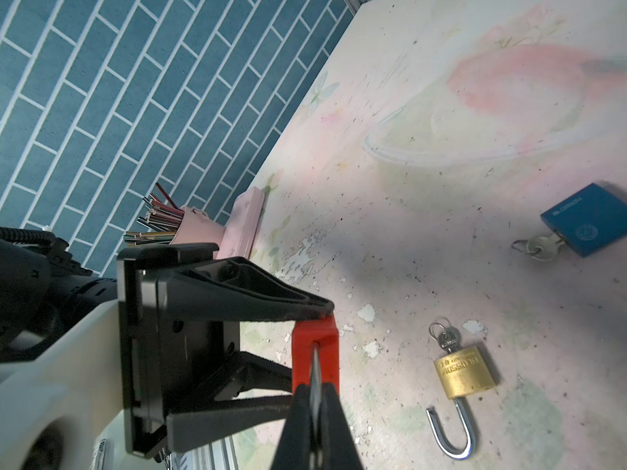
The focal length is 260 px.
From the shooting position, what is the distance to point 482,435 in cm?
18.0

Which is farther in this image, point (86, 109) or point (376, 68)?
point (86, 109)

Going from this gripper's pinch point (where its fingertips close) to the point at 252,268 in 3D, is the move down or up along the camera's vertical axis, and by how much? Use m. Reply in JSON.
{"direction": "up", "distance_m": 0.034}

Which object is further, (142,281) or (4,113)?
(4,113)

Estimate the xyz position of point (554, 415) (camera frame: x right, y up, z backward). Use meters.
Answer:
(0.150, -0.105, -0.161)

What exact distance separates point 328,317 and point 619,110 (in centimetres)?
26.8

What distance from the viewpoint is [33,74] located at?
1.580 ft

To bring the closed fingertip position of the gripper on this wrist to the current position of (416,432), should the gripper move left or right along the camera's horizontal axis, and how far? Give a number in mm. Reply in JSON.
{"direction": "right", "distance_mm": 84}

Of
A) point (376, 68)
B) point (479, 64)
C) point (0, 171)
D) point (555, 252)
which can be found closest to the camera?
point (555, 252)

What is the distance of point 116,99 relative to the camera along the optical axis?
0.543 metres

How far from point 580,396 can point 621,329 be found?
0.148 ft

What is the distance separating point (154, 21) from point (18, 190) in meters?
0.414

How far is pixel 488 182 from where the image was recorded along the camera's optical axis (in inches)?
9.91

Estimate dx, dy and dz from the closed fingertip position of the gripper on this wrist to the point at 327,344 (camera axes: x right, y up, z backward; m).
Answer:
(0.008, 0.010, -0.021)

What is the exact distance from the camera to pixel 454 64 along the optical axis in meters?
0.345

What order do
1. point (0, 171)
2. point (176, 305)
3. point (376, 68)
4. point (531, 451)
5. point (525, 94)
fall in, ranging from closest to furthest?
point (176, 305) → point (531, 451) → point (525, 94) → point (376, 68) → point (0, 171)

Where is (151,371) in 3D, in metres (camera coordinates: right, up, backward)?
(-0.077, -0.061, -0.123)

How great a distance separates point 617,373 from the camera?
0.152 m

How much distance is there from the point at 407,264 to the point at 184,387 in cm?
22.0

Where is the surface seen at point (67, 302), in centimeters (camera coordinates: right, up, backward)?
(-14.5, -3.7, -15.4)

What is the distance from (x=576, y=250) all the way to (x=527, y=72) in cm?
18.7

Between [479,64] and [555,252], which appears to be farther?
[479,64]

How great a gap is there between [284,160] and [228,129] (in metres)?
0.192

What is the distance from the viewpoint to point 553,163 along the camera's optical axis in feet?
0.725

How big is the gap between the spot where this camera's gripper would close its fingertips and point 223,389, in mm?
75

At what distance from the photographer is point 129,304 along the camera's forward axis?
0.416 ft

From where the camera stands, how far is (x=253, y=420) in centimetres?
12.5
